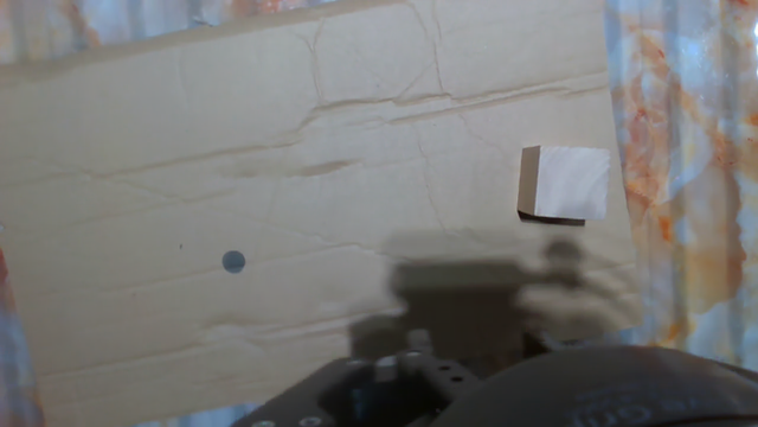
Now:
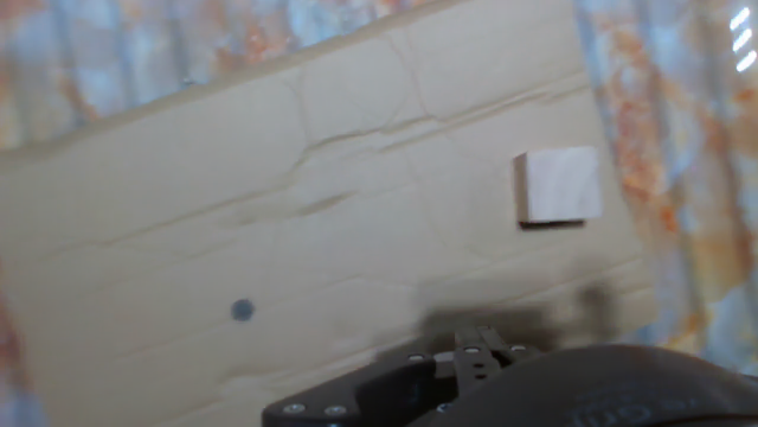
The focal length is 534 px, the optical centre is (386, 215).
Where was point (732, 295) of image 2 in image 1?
[716, 310]
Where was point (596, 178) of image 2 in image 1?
[605, 179]
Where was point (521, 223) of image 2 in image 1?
[521, 214]
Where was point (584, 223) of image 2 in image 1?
[585, 222]
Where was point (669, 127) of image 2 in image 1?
[680, 138]
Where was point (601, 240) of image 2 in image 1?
[596, 241]
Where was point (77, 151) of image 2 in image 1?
[74, 77]
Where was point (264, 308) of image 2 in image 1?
[254, 263]
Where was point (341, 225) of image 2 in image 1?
[341, 192]
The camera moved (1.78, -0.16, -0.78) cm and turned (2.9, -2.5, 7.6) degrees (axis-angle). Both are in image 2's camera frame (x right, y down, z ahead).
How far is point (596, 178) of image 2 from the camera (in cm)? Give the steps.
In image 1: (605, 179)
Lens distortion: small
With the camera's turn undone = (605, 179) rotated by (-2.9, 2.5, -7.6) degrees = (627, 175)
Disparity in x = 627 - 596 = 31 px
Pixels from centre = 627 - 386 = 241 px
Depth = (focal length * move right - pixels from centre * move ahead) / disparity = (534 * 1.78 - 241 * (-0.78)) / 31 = (950.52 - (-187.98)) / 31 = 1138.5 / 31 = 36.7 cm
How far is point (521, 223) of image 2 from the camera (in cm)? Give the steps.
In image 1: (521, 214)
Lens distortion: small
With the camera's turn undone = (521, 214) rotated by (-2.9, 2.5, -7.6) degrees = (547, 221)
Disparity in x = 547 - 521 = 26 px
Pixels from centre = 547 - 386 = 161 px
Depth = (focal length * move right - pixels from centre * move ahead) / disparity = (534 * 1.78 - 161 * (-0.78)) / 26 = (950.52 - (-125.58)) / 26 = 1076.1 / 26 = 41.4 cm
